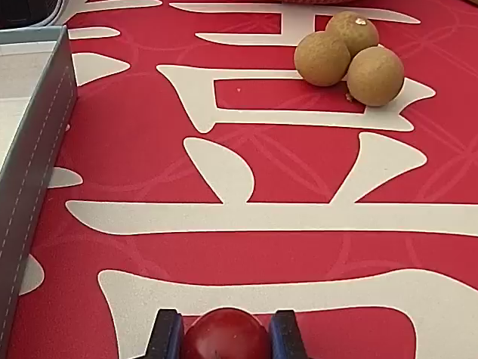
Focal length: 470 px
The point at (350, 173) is 0.000 metres above the work surface.
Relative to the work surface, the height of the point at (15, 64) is 0.021 metres.
